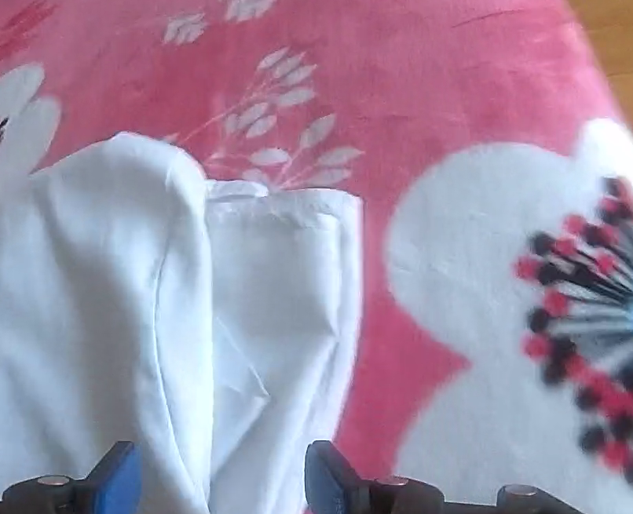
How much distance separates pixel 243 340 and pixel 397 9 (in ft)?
0.739

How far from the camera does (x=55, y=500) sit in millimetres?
82

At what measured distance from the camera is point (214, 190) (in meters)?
0.279

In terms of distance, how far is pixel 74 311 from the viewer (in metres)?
0.241

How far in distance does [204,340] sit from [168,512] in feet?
0.241

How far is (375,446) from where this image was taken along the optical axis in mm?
214

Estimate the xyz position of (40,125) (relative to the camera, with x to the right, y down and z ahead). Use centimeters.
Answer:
(-21.2, -10.8, 41.0)

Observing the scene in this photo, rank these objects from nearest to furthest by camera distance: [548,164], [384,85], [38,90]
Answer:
1. [548,164]
2. [384,85]
3. [38,90]

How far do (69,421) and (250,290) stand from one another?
0.319ft

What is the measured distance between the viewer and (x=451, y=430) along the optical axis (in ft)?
0.681

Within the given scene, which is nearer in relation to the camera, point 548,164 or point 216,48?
point 548,164

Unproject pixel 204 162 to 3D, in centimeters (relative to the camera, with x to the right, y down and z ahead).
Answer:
(-6.2, -5.3, 31.8)

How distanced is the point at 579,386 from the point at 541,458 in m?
0.031

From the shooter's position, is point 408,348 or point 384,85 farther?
point 384,85

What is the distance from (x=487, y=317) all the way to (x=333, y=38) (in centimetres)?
20.0

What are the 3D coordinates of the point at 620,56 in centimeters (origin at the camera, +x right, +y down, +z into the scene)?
(55.8, -36.6, 89.9)

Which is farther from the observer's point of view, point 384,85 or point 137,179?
point 384,85

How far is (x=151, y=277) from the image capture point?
23.9cm

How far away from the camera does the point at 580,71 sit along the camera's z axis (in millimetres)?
283

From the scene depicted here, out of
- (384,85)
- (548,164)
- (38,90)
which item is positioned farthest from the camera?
(38,90)

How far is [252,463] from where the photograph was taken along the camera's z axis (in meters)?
0.210

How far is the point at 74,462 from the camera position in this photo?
0.712 ft

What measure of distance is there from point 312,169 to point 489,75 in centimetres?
10.7
